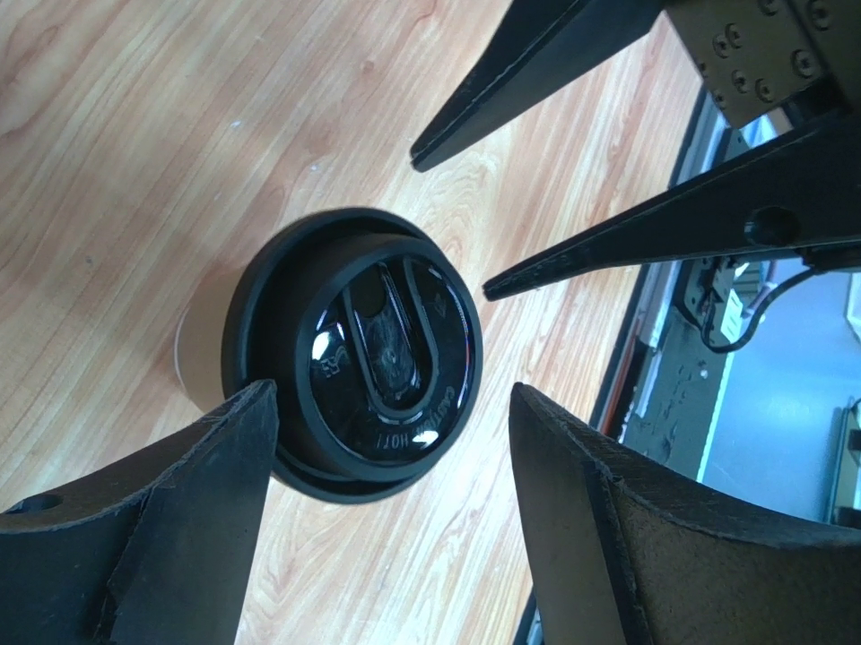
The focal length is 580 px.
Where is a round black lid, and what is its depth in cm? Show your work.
Pixel: (352, 319)
Edge pixels: (279, 233), (427, 471)
Size in pixels = √((427 - 279)² + (471 - 233)²) = 280 px
True size ≈ 8.1 cm
Distance from the camera = focal length · true size / size in pixels = 580 · 8.1 / 280 = 16.8 cm
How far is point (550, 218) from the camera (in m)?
0.379
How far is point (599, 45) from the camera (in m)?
0.146
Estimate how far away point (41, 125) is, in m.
0.204
